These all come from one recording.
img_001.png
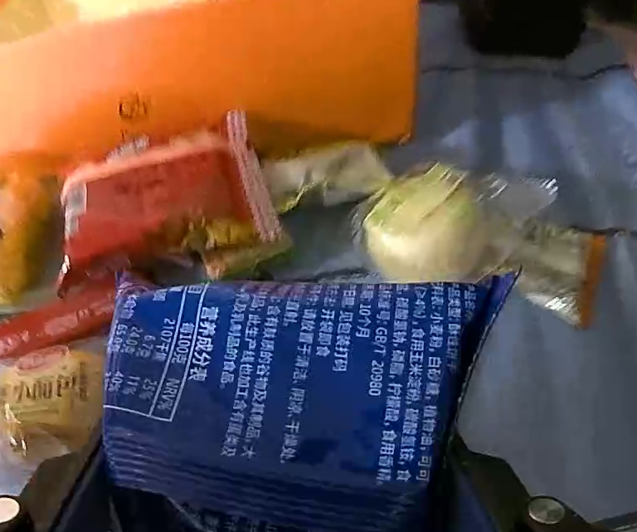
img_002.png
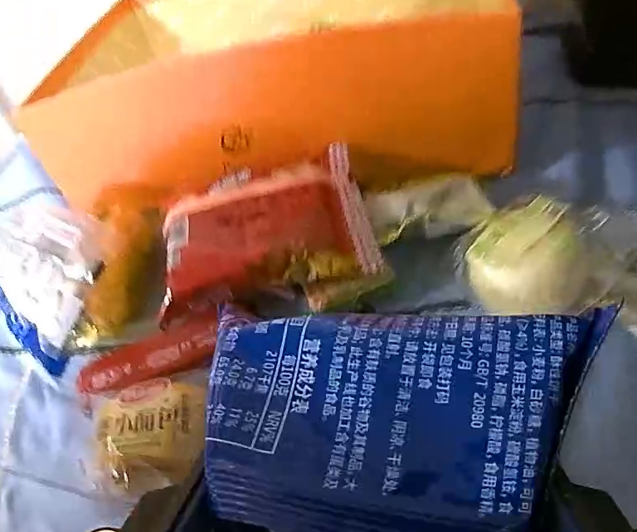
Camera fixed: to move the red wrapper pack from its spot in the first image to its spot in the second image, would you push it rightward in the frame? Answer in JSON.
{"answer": "yes"}
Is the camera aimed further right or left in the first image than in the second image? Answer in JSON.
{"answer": "right"}
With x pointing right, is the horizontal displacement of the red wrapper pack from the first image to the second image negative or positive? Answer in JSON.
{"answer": "positive"}
